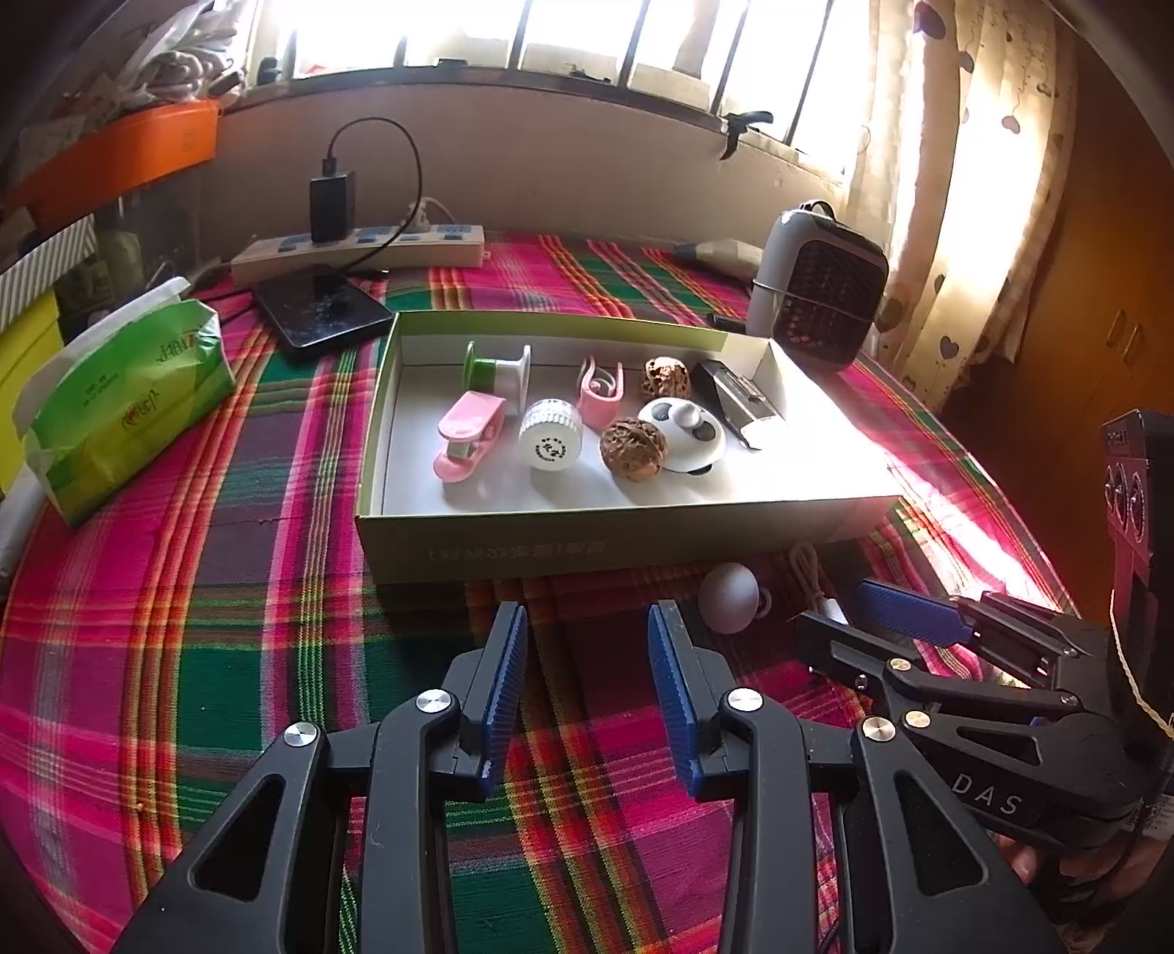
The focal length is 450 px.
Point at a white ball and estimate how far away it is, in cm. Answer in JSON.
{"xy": [731, 597], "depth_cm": 14.9}
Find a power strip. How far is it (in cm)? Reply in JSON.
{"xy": [446, 246], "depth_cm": 35.0}
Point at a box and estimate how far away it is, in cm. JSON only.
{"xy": [825, 485], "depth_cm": 24.1}
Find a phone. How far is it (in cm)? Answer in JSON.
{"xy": [315, 310], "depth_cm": 25.7}
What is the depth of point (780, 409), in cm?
28.1
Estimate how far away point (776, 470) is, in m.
0.238
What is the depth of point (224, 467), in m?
0.165
